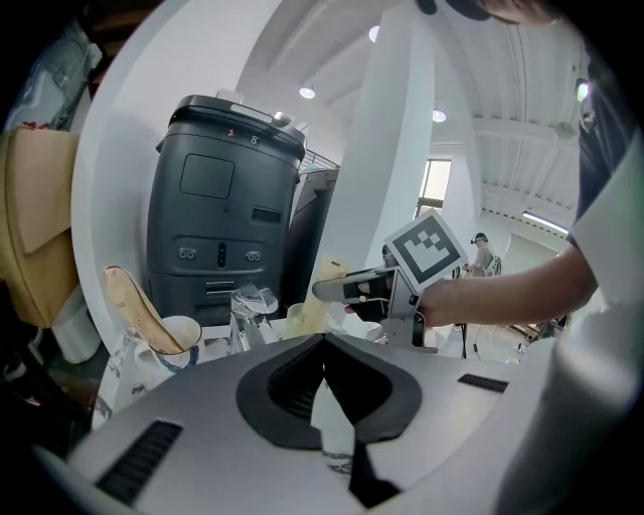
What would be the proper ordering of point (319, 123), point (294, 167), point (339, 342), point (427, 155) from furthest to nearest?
point (319, 123) → point (294, 167) → point (427, 155) → point (339, 342)

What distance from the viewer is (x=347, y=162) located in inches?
19.43

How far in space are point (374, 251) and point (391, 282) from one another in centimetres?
27.4

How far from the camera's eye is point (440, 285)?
0.150m

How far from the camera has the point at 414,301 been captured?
5.38 inches

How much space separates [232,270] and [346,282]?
47.7cm

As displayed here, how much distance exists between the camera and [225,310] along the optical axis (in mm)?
546

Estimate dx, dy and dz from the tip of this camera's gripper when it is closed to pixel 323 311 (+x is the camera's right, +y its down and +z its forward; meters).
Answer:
(-0.004, 0.030, 0.125)

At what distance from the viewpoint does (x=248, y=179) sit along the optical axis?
0.441m

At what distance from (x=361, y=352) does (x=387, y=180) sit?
0.422m

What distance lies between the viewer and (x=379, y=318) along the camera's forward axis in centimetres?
21.9

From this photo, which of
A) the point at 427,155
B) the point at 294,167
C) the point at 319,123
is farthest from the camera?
the point at 319,123

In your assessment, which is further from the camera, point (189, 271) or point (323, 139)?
point (323, 139)

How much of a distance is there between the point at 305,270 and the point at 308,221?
0.293 m

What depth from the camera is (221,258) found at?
1.552 feet

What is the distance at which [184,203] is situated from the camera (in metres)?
0.352

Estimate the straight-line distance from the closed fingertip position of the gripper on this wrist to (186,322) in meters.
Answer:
0.220

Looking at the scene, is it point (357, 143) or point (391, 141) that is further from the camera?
point (357, 143)

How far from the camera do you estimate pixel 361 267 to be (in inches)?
16.92

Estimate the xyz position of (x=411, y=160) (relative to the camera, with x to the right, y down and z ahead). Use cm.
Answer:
(27.6, -30.2, 37.8)

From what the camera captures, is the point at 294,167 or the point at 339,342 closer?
the point at 339,342

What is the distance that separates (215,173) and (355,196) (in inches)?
17.49

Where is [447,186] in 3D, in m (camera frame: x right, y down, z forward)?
(4.009, -2.297, 3.732)

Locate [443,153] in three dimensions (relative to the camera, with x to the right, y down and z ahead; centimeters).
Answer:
(395.9, -342.0, 352.8)

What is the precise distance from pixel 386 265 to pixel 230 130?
57.0 centimetres

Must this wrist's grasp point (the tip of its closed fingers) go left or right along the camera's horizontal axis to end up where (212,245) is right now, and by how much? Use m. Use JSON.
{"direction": "left", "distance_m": 0.366}

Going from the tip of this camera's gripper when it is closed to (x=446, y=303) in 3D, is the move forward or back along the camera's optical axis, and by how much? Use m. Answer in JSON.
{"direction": "forward", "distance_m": 0.035}
